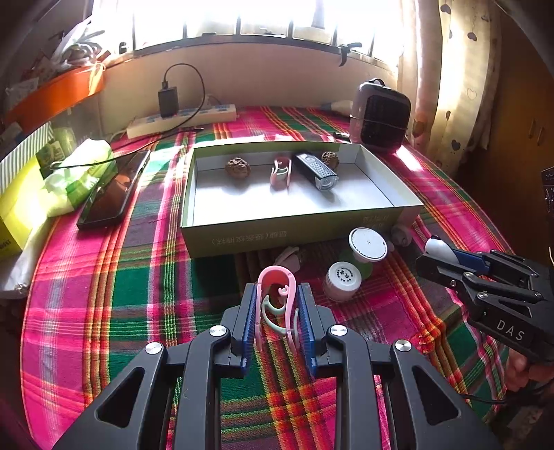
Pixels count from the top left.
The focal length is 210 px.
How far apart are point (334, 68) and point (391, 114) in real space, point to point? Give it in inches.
~12.8in.
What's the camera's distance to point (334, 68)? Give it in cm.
~47.2cm.
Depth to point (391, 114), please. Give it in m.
~0.300m.
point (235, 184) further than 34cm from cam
No.
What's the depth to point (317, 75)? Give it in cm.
~48.2cm.
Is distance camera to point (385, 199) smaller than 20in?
Yes.
